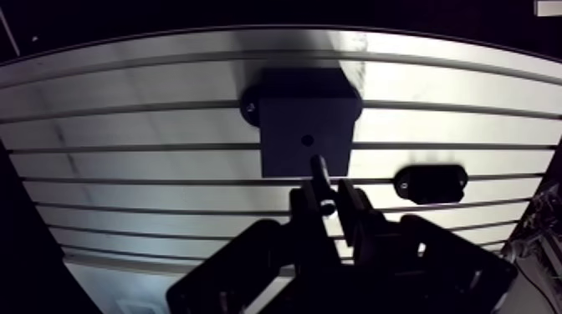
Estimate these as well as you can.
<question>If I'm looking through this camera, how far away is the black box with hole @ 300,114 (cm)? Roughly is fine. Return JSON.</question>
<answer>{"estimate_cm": 24}</answer>
